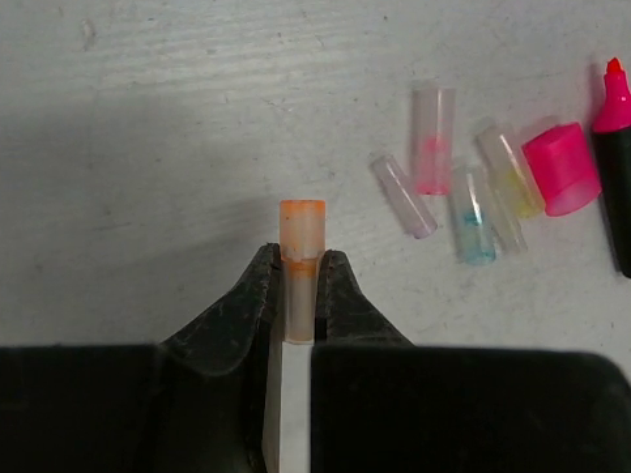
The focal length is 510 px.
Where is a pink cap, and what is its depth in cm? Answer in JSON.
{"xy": [559, 169], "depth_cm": 20.3}
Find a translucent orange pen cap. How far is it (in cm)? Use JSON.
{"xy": [301, 229], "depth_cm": 13.6}
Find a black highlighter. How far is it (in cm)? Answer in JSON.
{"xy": [630, 194], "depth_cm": 21.7}
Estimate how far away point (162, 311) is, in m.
0.172
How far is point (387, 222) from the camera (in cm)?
19.5
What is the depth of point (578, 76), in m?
0.215
